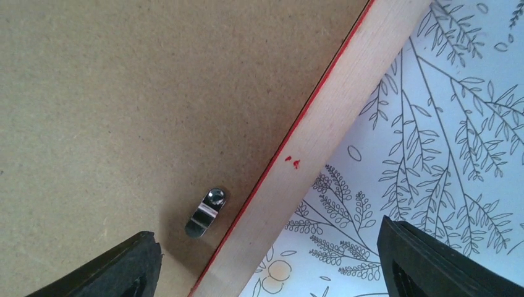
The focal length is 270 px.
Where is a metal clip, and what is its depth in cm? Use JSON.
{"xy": [213, 201], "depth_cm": 9.9}
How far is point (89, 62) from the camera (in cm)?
9.0
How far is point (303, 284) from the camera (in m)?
0.121
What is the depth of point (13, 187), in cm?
9.8
